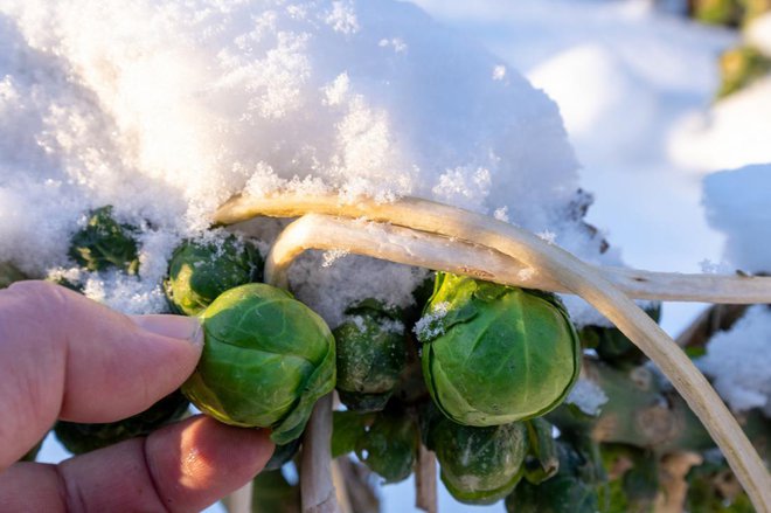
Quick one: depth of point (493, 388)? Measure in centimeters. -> 24.0 centimeters.
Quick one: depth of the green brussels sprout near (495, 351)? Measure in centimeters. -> 24.0 centimeters.
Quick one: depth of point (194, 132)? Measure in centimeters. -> 27.1 centimeters.
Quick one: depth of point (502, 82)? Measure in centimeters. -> 30.0 centimeters.
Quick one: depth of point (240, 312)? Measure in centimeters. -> 24.5 centimeters.
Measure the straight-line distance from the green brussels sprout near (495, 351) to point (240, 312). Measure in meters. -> 0.053 meters.
